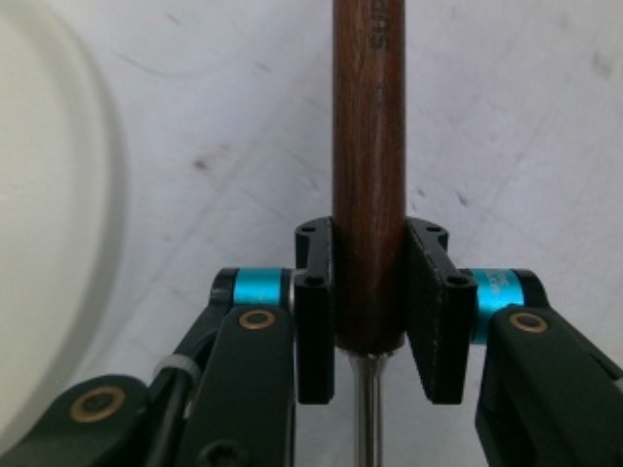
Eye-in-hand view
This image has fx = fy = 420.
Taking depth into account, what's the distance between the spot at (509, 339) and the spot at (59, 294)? About 12.4cm.
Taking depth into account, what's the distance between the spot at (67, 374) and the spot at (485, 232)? About 13.9cm.
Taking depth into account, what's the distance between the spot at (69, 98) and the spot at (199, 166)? About 4.8cm.
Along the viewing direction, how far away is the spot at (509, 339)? About 6.3cm.
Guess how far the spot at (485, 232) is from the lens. About 13.8cm.
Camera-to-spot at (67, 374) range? About 13.1cm.
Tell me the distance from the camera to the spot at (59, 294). About 12.8cm.
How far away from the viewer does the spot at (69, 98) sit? About 14.2cm.
